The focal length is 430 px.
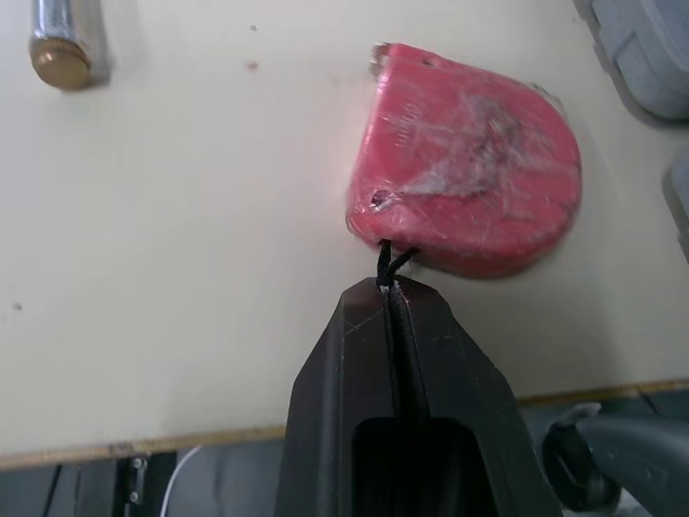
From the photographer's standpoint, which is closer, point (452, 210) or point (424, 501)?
point (424, 501)

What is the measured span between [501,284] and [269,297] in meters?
0.06

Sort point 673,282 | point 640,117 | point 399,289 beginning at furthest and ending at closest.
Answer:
point 640,117 → point 673,282 → point 399,289

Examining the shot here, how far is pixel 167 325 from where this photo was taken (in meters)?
0.10

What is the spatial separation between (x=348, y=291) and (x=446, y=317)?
2.4 cm

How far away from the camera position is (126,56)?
0.407 ft

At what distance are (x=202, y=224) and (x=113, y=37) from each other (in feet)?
0.22

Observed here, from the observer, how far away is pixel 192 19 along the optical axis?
132mm

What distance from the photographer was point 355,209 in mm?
99

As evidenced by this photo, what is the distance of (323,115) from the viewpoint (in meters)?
0.12

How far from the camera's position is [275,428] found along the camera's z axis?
9.3cm

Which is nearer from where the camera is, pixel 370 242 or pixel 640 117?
pixel 370 242

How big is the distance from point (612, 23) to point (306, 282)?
0.13 metres

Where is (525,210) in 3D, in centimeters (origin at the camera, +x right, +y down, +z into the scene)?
(4.3, -1.1, 10.1)

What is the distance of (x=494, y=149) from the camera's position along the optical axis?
105 millimetres

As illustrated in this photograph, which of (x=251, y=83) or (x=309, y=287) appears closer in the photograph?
(x=309, y=287)

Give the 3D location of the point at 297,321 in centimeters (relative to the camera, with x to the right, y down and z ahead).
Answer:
(-1.2, 1.5, 10.1)

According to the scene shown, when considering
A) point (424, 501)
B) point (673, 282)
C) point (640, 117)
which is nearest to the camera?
point (424, 501)

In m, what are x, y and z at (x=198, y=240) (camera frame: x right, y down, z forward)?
(-0.037, -0.004, 0.107)

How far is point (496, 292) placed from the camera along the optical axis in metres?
0.11

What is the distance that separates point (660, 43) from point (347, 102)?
93mm

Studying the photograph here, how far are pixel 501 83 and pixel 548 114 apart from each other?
0.60 inches

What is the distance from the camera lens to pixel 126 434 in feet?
0.30
